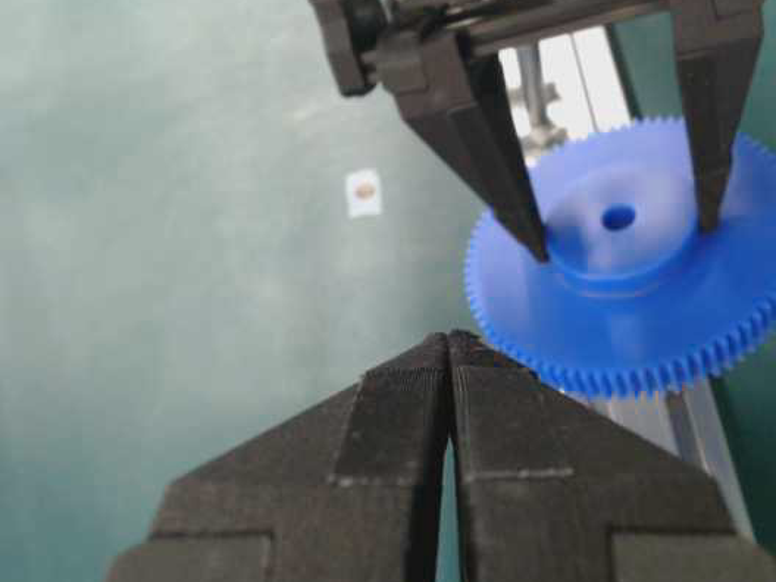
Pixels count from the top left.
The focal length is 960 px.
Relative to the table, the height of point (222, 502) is 307mm.
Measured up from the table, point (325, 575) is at 308mm.
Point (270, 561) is 309mm above the table.
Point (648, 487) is 300mm above the table.
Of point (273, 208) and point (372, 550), point (372, 550) is higher.
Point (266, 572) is 310mm above the table.
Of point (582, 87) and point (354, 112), point (582, 87) is higher.
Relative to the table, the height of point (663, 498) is 301mm.
